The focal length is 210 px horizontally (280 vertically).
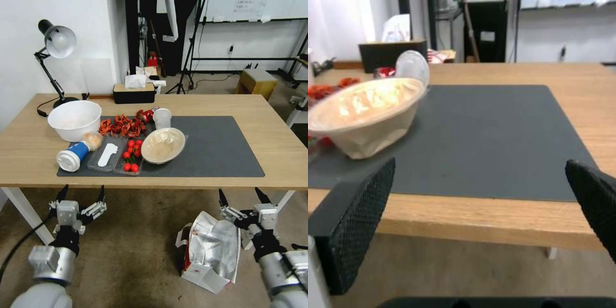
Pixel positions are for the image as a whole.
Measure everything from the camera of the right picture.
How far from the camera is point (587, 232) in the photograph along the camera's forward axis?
0.216 meters

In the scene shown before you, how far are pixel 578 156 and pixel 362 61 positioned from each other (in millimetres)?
723

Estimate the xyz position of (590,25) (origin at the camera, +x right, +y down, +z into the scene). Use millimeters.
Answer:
(1579, -1178, 2520)

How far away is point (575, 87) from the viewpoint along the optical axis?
21.14 inches

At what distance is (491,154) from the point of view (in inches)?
13.03

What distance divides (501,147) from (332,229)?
0.300 m

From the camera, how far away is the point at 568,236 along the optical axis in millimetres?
219

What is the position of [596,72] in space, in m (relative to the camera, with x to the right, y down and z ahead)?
(0.408, -0.187, 0.627)

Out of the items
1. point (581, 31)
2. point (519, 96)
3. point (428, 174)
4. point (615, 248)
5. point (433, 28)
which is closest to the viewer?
point (615, 248)

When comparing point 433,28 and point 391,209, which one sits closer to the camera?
point 391,209

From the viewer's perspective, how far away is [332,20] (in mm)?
753

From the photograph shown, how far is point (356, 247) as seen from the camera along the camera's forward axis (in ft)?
0.245

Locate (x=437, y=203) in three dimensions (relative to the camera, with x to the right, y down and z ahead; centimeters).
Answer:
(-3.1, 4.7, 25.9)

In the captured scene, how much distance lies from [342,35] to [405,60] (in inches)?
17.45

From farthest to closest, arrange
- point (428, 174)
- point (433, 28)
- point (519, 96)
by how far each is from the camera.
point (433, 28) → point (519, 96) → point (428, 174)

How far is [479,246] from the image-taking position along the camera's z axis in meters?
1.102

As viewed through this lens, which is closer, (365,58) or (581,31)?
(365,58)

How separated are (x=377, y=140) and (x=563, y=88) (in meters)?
0.463

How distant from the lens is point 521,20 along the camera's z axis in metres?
2.579

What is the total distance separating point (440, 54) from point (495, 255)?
935mm

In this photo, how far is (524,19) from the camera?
8.423ft

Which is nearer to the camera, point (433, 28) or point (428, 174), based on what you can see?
point (428, 174)

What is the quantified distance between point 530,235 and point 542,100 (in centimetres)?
32.0
